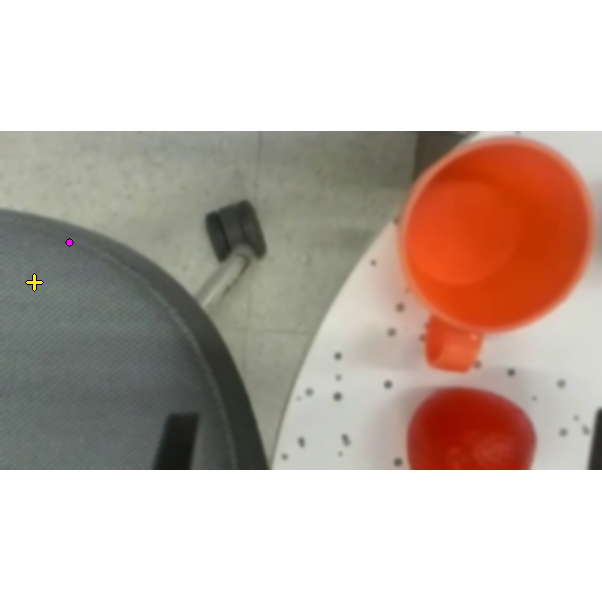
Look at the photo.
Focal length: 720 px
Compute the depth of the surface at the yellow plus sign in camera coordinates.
~14 inches
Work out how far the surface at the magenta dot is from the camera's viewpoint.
~14 inches
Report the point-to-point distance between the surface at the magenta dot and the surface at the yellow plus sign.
~1 inch
